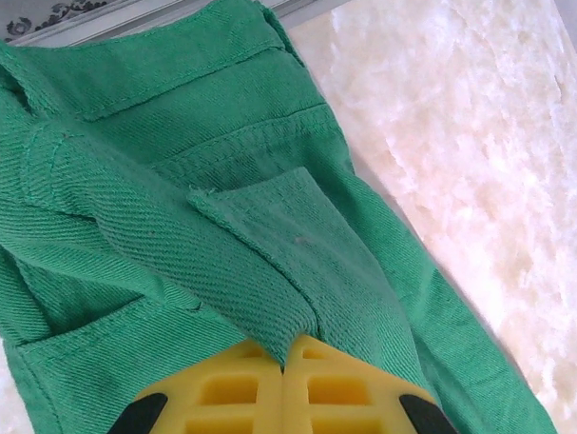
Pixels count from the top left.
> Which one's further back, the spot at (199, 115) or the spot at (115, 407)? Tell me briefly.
Looks like the spot at (199, 115).
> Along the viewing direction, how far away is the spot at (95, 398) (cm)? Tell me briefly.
I'd estimate 15.8 centimetres.
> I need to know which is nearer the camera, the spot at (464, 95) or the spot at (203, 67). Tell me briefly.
The spot at (203, 67) is the nearer one.
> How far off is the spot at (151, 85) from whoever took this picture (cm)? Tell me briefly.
That's 18.3 centimetres.
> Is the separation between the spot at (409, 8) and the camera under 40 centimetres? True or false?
True.
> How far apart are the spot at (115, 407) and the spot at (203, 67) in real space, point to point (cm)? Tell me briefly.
The distance is about 17.0 centimetres.
